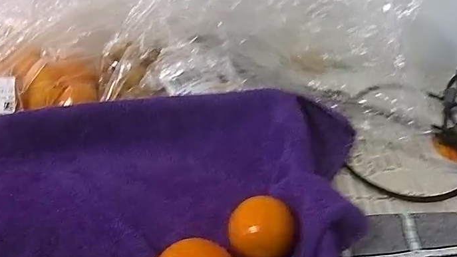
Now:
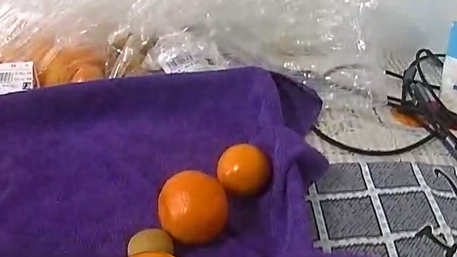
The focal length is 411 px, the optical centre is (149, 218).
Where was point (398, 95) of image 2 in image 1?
[439, 122]
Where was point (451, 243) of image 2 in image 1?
out of view
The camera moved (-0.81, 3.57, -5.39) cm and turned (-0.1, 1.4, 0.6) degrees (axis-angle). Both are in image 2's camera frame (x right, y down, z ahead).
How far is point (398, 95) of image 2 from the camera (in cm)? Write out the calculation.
Same point in image 1: (439, 122)
Lens distortion: too large to triangulate
Depth by eye ≈ 33.0 cm
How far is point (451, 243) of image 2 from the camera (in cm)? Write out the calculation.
Same point in image 1: out of view, so can't triangulate
Depth by eye ≈ 20.4 cm
